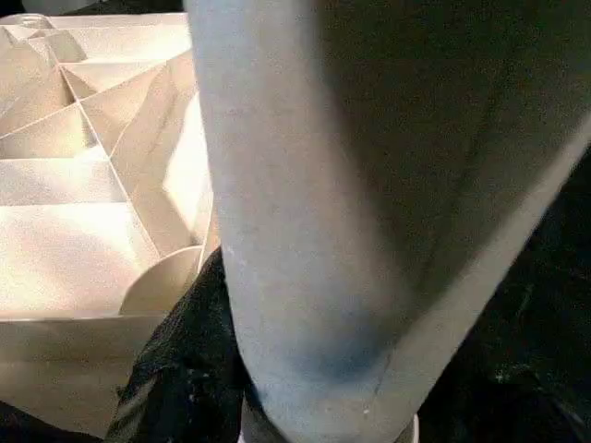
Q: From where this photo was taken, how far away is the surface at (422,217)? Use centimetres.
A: 4.5 centimetres
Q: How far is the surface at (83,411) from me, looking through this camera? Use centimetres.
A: 22.7 centimetres
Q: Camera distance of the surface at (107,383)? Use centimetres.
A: 23.9 centimetres
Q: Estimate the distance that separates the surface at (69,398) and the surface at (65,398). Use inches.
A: 0.1 inches
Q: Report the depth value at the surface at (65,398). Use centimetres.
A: 23.3 centimetres
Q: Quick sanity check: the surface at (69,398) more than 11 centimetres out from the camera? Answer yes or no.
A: yes
